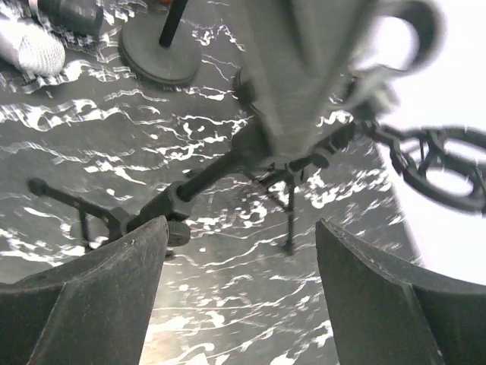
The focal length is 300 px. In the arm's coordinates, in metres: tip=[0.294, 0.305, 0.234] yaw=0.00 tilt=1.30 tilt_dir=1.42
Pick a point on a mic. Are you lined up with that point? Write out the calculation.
Mic: at (29, 47)
Where the gripper would land if lowered straight down: (147, 270)
Error right in the picture ≈ -0.154 m
Error up in the picture ≈ 0.208 m
Picture right, in the arm's axes = (cos(yaw), sin(yaw)) = (cos(0.00), sin(0.00)) = (1.000, 0.000)
Picture up, in the arm's axes = (-sin(yaw), cos(yaw)) = (0.000, 1.000)
Move = error right * picture right + error up * picture up = -0.154 * (1.000, 0.000) + 0.208 * (0.000, 1.000) = (-0.154, 0.208) m
Goal = tip + move = (0.294, 0.305) + (-0.154, 0.208) = (0.140, 0.513) m
Distance to move = sqrt((-0.154)^2 + 0.208^2) = 0.259 m
Lined up (within 0.02 m)? 0.259 >= 0.02, so no
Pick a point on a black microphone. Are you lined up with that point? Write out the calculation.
Black microphone: at (81, 17)
Where the gripper would land if lowered straight down: (147, 270)
Error right in the picture ≈ -0.120 m
Error up in the picture ≈ 0.279 m
Picture right, in the arm's axes = (cos(yaw), sin(yaw)) = (cos(0.00), sin(0.00)) = (1.000, 0.000)
Picture up, in the arm's axes = (-sin(yaw), cos(yaw)) = (0.000, 1.000)
Move = error right * picture right + error up * picture up = -0.120 * (1.000, 0.000) + 0.279 * (0.000, 1.000) = (-0.120, 0.279) m
Goal = tip + move = (0.294, 0.305) + (-0.120, 0.279) = (0.174, 0.584) m
Distance to move = sqrt((-0.120)^2 + 0.279^2) = 0.304 m
Lined up (within 0.02 m)? 0.304 >= 0.02, so no
